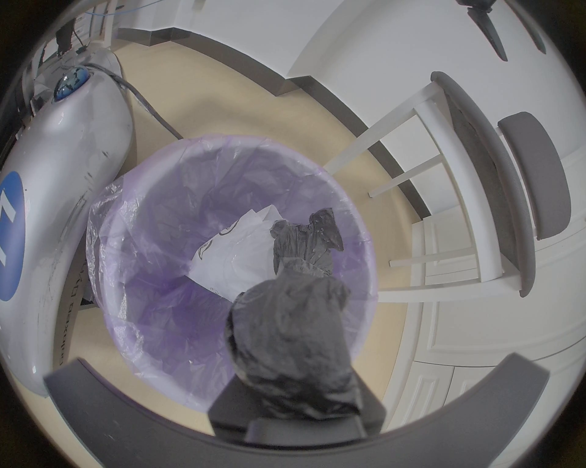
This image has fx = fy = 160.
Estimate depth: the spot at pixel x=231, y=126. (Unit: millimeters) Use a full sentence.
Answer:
Judging by eye, the spot at pixel x=231, y=126 is 419mm from the camera.
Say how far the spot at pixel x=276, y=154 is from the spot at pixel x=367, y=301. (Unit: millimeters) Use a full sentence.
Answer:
The straight-line distance between the spot at pixel x=276, y=154 and the spot at pixel x=367, y=301 is 172mm.
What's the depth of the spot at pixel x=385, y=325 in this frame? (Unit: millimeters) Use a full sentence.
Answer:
The spot at pixel x=385, y=325 appears at a camera distance of 524mm.
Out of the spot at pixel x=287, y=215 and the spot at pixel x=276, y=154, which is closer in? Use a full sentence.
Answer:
Looking at the spot at pixel x=287, y=215 and the spot at pixel x=276, y=154, the camera sits closer to the spot at pixel x=276, y=154.
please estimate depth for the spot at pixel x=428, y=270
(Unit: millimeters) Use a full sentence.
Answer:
The spot at pixel x=428, y=270 is at a depth of 627mm.
